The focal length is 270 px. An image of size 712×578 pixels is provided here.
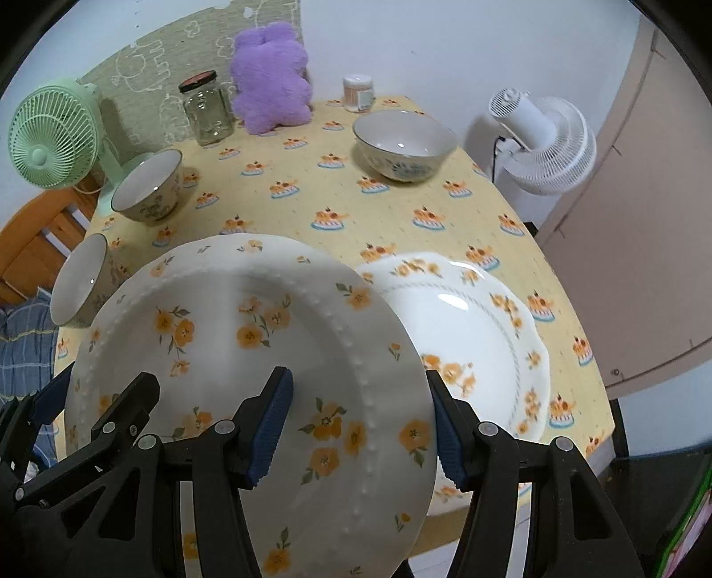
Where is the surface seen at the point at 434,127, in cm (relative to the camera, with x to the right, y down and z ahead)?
(10.8, -23.6, 29.8)

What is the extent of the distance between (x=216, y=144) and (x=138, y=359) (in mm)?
446

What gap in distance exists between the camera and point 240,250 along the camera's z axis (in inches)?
5.33

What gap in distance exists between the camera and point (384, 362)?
0.10m

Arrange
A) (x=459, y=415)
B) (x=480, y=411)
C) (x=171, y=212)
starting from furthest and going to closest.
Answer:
(x=171, y=212), (x=480, y=411), (x=459, y=415)

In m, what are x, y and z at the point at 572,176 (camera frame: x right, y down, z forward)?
(0.480, -0.282, 0.410)

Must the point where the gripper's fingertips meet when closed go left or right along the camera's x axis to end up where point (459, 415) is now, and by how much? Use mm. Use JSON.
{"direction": "right", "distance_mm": 35}

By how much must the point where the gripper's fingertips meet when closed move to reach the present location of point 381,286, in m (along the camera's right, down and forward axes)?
(0.022, -0.052, 0.101)

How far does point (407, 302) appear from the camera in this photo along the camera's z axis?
0.23m

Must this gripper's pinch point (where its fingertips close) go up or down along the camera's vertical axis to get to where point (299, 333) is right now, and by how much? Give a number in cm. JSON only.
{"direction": "up", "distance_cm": 2.3}

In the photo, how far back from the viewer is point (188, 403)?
0.12 metres

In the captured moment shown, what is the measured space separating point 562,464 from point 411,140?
14.95 inches

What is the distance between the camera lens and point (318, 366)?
0.12m

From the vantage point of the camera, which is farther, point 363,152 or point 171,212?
point 171,212

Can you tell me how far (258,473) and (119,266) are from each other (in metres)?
0.39

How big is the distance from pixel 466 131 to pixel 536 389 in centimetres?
72.0

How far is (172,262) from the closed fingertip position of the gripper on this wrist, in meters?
0.12

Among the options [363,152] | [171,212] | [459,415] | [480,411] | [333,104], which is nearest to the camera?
[459,415]

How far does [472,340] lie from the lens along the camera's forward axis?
0.734 feet

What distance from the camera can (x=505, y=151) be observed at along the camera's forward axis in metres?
0.51

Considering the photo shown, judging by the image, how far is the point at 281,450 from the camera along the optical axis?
111 mm

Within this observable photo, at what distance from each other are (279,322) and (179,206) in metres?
0.34

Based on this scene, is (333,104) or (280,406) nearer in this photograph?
(280,406)

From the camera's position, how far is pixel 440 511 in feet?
0.50

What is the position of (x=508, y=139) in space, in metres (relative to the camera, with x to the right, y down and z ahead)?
(0.361, -0.387, 0.480)

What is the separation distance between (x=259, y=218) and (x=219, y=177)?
0.441 ft
